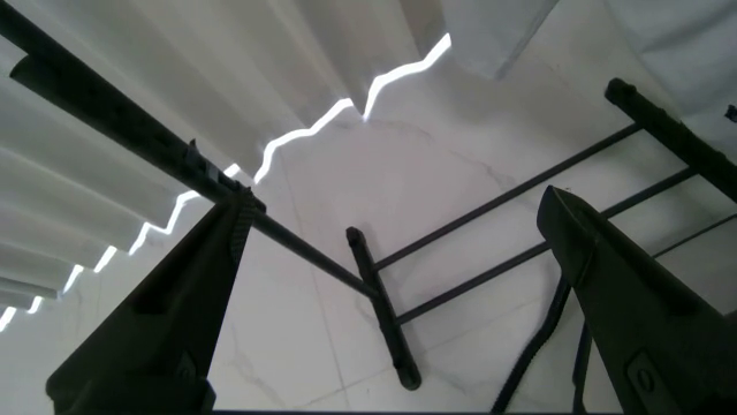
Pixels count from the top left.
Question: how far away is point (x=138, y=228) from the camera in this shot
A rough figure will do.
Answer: 127 centimetres.

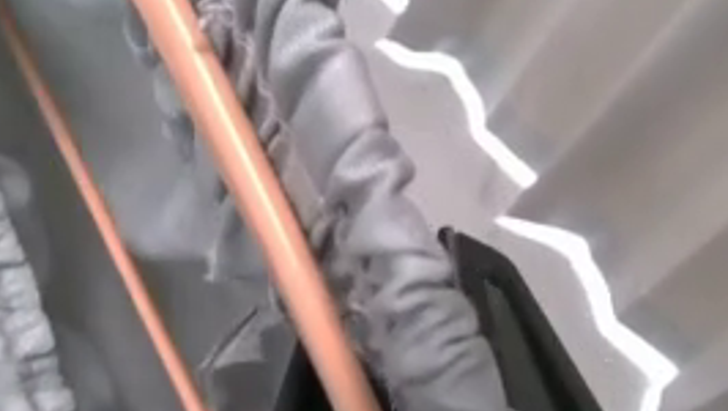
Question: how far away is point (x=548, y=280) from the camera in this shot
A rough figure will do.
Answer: 146 centimetres.

